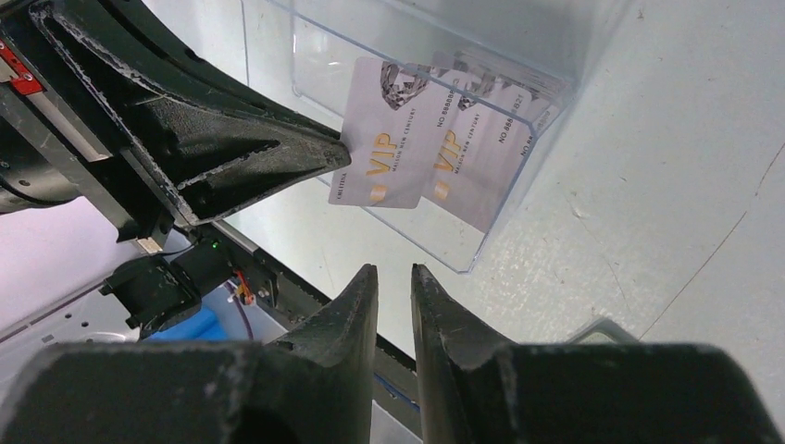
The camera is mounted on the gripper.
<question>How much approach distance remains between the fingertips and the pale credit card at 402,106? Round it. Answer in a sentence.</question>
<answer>The along-axis distance from the fingertips to the pale credit card at 402,106 works out to 9 cm.</answer>
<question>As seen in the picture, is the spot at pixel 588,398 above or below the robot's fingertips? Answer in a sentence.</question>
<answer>The spot at pixel 588,398 appears below the robot's fingertips in the picture.</answer>
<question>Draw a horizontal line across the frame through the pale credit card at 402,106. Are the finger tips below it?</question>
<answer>Yes.</answer>
